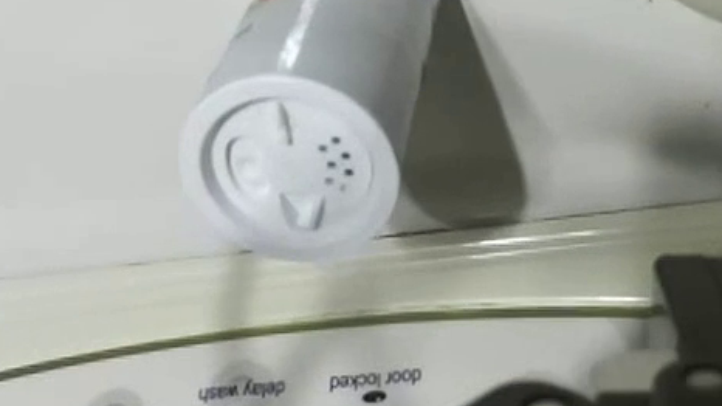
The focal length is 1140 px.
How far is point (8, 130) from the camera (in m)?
0.31
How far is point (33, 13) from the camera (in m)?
0.29
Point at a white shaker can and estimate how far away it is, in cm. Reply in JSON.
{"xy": [296, 127], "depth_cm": 20.5}
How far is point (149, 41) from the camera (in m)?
0.29
